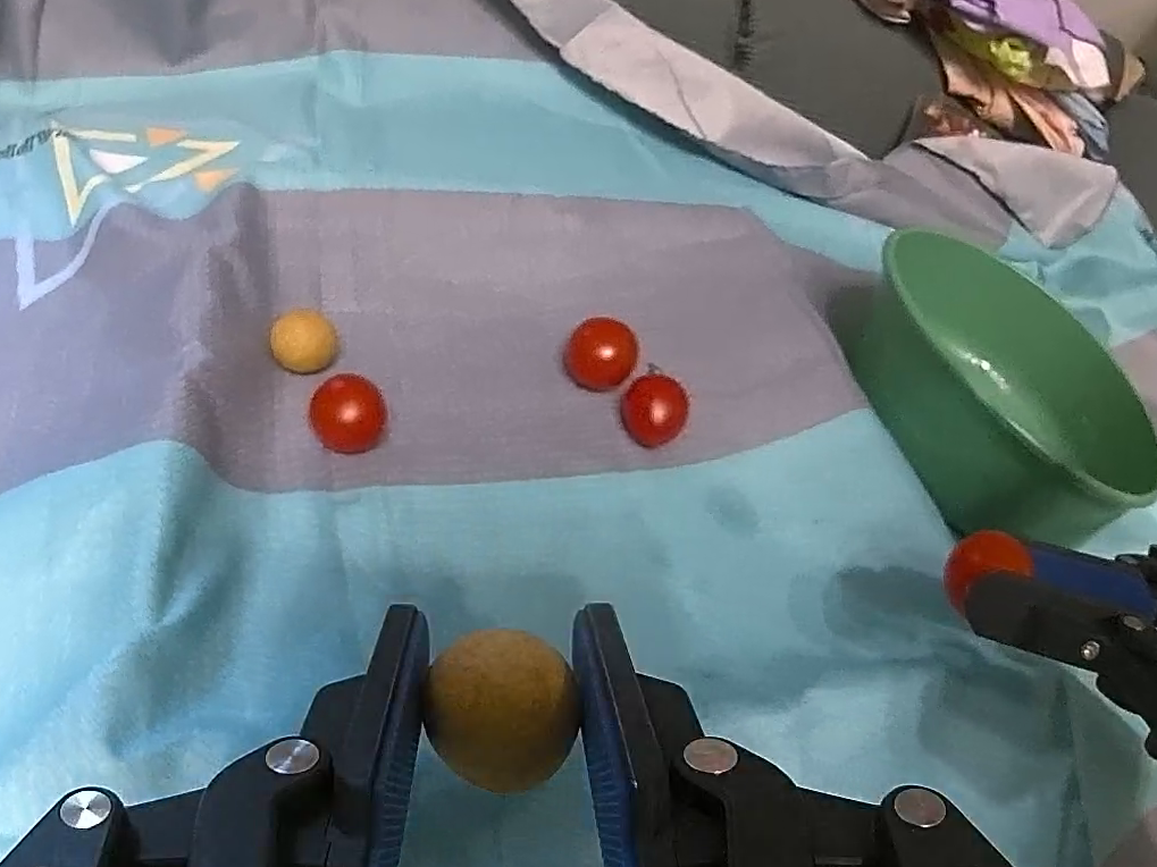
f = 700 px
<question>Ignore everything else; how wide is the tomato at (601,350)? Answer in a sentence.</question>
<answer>The tomato at (601,350) is roughly 3.0cm across.</answer>
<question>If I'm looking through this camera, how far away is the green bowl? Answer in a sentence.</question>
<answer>The distance from the camera to the green bowl is 22.8cm.</answer>
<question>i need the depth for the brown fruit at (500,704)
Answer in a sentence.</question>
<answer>The z-distance from the camera to the brown fruit at (500,704) is 9.9cm.</answer>
